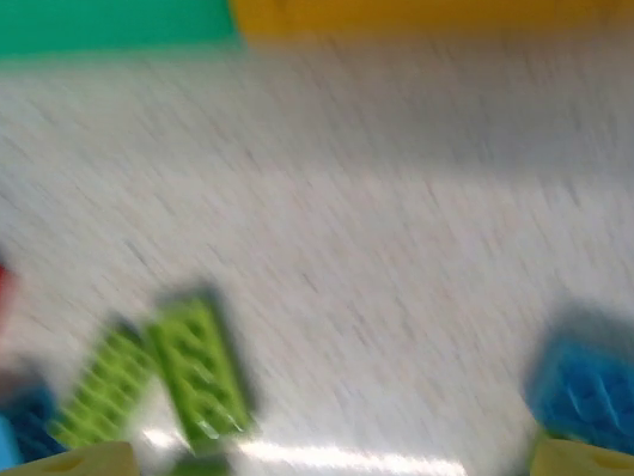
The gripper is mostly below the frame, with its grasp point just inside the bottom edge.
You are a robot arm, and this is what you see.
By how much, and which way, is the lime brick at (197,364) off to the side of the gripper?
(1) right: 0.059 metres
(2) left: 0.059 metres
2
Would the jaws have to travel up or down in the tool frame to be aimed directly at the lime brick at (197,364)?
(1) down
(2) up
1
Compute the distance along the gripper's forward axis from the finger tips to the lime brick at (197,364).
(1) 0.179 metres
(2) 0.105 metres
2
